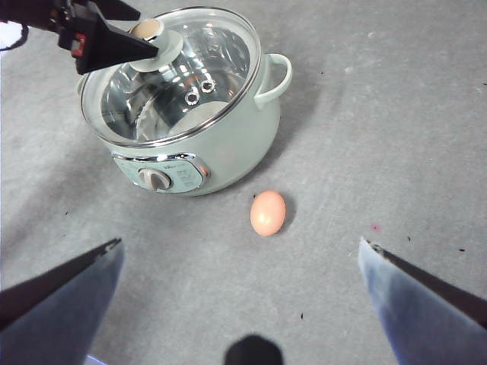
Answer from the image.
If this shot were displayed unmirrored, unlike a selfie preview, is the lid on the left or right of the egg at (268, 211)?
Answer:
left
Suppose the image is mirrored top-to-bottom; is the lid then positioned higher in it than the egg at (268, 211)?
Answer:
no
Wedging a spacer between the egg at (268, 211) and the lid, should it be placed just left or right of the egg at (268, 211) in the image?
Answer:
left
